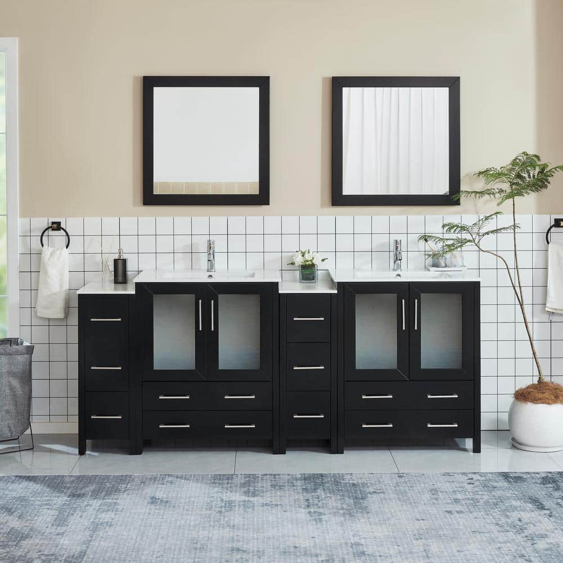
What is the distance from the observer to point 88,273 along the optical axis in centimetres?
363

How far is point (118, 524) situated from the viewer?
8.25ft

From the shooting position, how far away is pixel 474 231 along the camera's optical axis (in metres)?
3.63

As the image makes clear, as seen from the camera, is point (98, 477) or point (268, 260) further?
point (268, 260)

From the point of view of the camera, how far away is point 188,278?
10.6 feet

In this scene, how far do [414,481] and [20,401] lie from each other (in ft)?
6.55

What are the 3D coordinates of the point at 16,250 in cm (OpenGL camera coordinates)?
(-148, 17, -360)

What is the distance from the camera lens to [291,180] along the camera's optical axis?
3623mm

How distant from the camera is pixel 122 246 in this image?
362cm

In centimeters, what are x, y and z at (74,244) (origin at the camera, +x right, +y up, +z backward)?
(-116, 21, -362)

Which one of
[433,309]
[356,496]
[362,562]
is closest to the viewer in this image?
[362,562]

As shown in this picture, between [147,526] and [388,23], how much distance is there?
2.82 m

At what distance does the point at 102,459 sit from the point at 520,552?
1.99 meters

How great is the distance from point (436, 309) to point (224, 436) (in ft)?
4.09

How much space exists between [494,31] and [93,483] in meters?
3.12

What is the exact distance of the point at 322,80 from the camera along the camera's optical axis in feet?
11.7

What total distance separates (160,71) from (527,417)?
8.76 feet

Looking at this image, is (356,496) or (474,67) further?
(474,67)

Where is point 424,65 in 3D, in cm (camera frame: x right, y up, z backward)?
(79, 120, -357)

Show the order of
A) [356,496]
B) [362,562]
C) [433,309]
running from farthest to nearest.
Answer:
[433,309] > [356,496] > [362,562]

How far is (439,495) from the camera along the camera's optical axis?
9.10 ft

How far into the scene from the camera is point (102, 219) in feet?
11.8

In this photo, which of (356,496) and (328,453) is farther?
(328,453)
